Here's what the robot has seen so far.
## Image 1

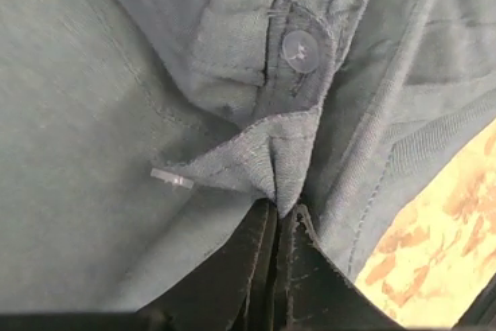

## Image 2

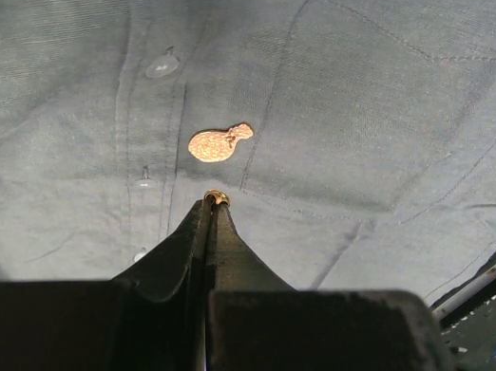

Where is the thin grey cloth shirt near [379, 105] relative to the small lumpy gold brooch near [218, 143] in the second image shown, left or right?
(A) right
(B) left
(A) right
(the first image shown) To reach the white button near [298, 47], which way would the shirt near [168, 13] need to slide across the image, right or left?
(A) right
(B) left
(A) right
